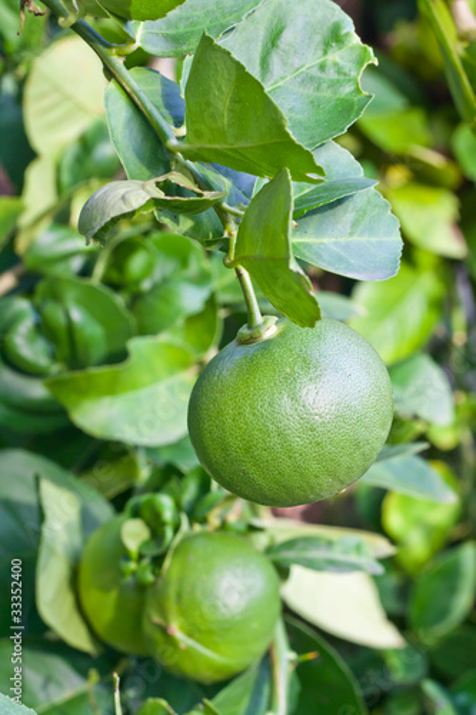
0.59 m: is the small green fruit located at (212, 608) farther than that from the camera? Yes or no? No.
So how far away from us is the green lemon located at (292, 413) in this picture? The depth is 30.0 cm.
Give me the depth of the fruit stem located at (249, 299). 31.3 cm.
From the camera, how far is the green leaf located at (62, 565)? The camera is 44.2 cm from the green leaf located at (62, 565).
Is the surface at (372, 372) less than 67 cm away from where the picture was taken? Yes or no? Yes.
